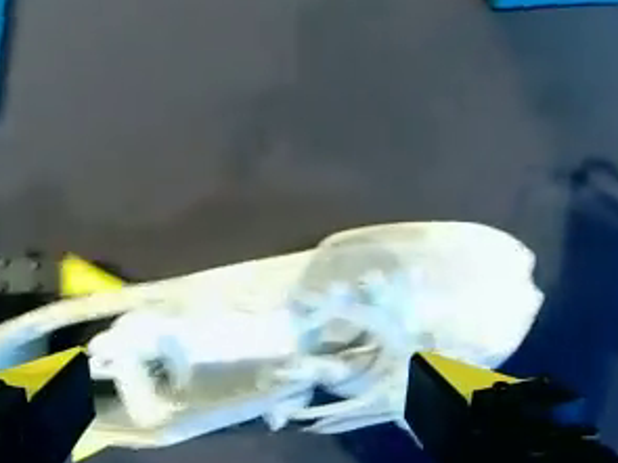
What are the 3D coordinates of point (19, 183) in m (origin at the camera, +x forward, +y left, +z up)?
(0.277, 0.214, 0.033)

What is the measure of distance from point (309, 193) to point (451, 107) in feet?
0.367

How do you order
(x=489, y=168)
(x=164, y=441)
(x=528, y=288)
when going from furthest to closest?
1. (x=489, y=168)
2. (x=528, y=288)
3. (x=164, y=441)

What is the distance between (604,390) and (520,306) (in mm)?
137

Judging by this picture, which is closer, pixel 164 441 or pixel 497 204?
pixel 164 441

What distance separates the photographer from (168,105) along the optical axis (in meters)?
0.281

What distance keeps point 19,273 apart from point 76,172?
0.094 meters

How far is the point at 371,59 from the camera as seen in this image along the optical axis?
28.1cm

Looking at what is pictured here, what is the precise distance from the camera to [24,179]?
10.93 inches

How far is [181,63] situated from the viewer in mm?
285

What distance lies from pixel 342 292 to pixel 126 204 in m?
0.166

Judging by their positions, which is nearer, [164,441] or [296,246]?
[164,441]

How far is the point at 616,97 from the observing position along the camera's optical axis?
0.273 m

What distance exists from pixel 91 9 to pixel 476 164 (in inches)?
12.52

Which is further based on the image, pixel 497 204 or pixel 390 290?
pixel 497 204

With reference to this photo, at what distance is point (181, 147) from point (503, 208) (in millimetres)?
214

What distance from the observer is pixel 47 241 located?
0.271 m

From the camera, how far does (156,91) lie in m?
0.283

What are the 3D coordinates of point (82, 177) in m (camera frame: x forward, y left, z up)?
(0.276, 0.156, 0.036)

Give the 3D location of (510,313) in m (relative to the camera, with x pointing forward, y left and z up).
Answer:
(0.200, -0.100, -0.041)

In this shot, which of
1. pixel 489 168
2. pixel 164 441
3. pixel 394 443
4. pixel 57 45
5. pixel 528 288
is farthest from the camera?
pixel 57 45

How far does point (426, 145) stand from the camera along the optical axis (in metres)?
0.272

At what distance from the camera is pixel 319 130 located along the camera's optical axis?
276 millimetres
